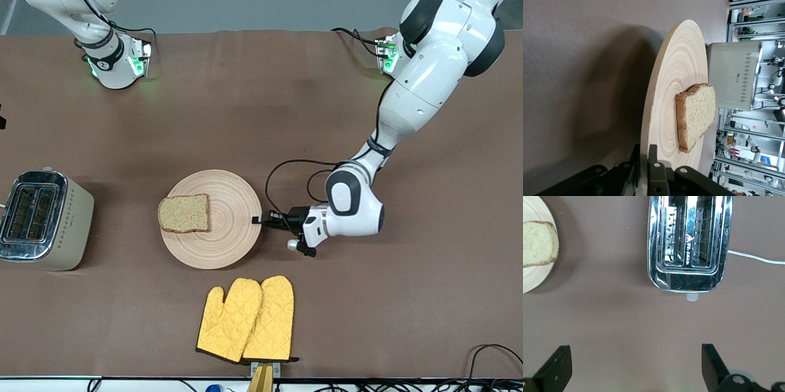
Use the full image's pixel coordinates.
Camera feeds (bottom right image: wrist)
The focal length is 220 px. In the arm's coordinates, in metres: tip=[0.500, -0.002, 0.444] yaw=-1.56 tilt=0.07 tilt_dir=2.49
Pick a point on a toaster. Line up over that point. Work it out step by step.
Toaster: at (691, 233)
Going straight down, the gripper lands at: (649, 275)
Gap right in the image ≈ 0.079 m
Gap up in the image ≈ 0.079 m
Image right, in the arm's axes = (cos(yaw), sin(yaw)) = (cos(-1.56), sin(-1.56)) = (0.011, -1.000)
Image up, in the arm's axes = (-sin(yaw), cos(yaw)) = (1.000, 0.011)
Move = gap right × image right + gap up × image up = 0.079 × (0.011, -1.000) + 0.079 × (1.000, 0.011) = (0.080, -0.078) m
Target = tip + move = (0.500, -0.002) + (0.080, -0.078) = (0.580, -0.080) m
Distance to move = √(0.080² + (-0.078)²) = 0.112 m
Lined up before moving (within 0.02 m)? 0.112 ≥ 0.02, so no
